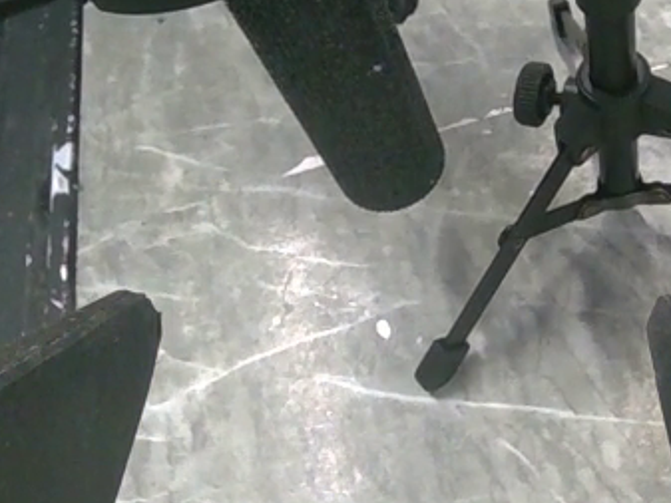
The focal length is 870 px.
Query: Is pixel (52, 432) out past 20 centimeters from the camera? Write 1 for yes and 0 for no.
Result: 0
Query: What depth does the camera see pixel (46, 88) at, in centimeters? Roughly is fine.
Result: 46 centimeters
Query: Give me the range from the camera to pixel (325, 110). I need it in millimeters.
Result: 252 millimeters
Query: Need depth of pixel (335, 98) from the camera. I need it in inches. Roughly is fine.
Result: 10 inches
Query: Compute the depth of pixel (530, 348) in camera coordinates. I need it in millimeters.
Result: 320 millimeters
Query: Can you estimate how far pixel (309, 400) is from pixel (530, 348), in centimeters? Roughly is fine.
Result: 9 centimeters
